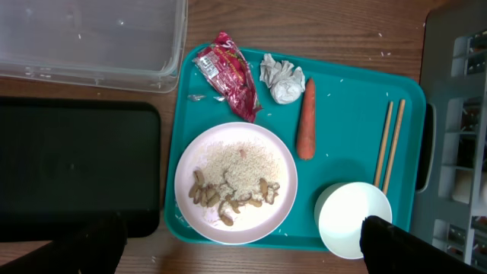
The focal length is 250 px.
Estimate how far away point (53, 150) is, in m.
0.35
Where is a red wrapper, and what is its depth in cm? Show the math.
Pixel: (227, 72)
Opposite edges: (210, 46), (256, 113)
Size in the image = √((256 - 210)² + (113 - 46)²) = 81 px
Real size ≈ 11.8 cm
Distance = focal length · real size / size in the image = 250 · 11.8 / 81 = 36.4 cm
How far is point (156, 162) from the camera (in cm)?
37.1
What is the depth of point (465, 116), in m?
0.36
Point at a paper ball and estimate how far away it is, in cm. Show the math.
Pixel: (281, 78)
Opposite edges: (260, 73), (304, 90)
Size in the image = √((304 - 260)² + (90 - 73)²) = 47 px
Real size ≈ 7.3 cm
Distance = focal length · real size / size in the image = 250 · 7.3 / 47 = 38.8 cm
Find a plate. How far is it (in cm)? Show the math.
Pixel: (190, 152)
Opposite edges: (192, 227), (280, 139)
Size in the image = √((280 - 192)² + (227 - 139)²) = 124 px
Real size ≈ 18.7 cm
Distance = focal length · real size / size in the image = 250 · 18.7 / 124 = 37.7 cm
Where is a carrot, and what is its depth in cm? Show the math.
Pixel: (305, 121)
Opposite edges: (305, 83), (305, 159)
Size in the image = 159 - 83 = 76 px
Real size ≈ 12.1 cm
Distance = focal length · real size / size in the image = 250 · 12.1 / 76 = 39.8 cm
